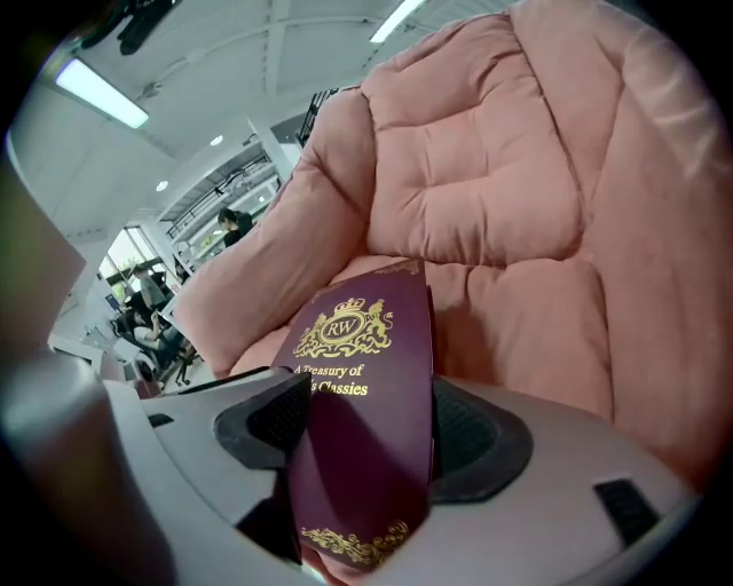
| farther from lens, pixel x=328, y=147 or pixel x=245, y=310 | Pixel x=328, y=147 |
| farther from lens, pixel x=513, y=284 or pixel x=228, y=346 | Pixel x=228, y=346 |
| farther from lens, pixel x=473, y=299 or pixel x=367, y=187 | Pixel x=367, y=187 |
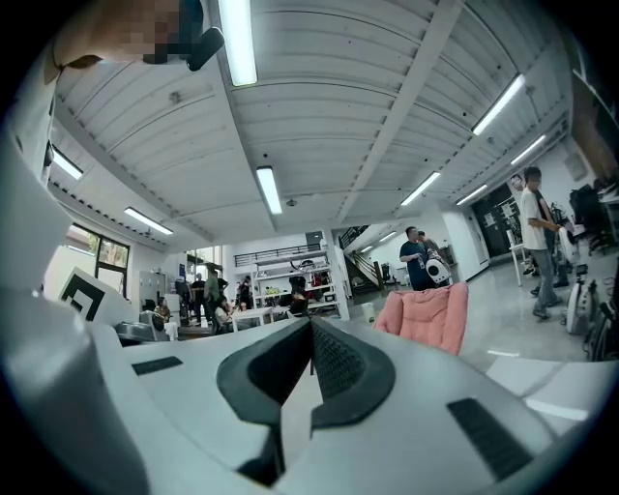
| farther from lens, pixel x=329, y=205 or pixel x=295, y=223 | Pixel x=295, y=223 |
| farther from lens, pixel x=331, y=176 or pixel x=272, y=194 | Pixel x=331, y=176 |
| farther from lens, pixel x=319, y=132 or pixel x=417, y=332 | Pixel x=319, y=132 |
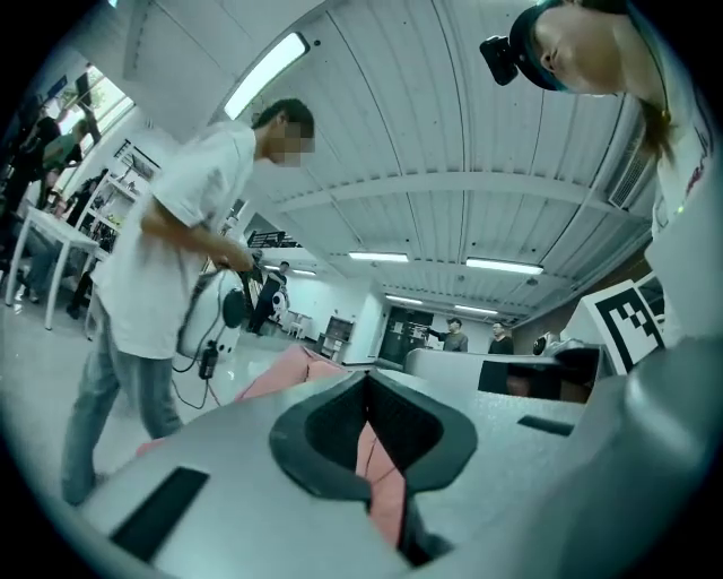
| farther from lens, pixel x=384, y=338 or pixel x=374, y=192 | Pixel x=384, y=338 |
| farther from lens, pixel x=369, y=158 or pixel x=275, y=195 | Pixel x=275, y=195 |
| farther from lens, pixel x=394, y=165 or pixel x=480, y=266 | Pixel x=480, y=266 |
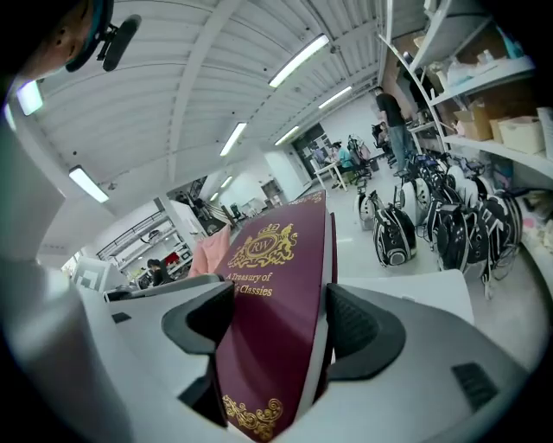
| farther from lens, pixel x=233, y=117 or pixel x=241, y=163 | Pixel x=241, y=163 |
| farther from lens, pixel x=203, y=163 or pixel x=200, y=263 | Pixel x=203, y=163 |
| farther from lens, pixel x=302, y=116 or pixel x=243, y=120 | Pixel x=302, y=116 |
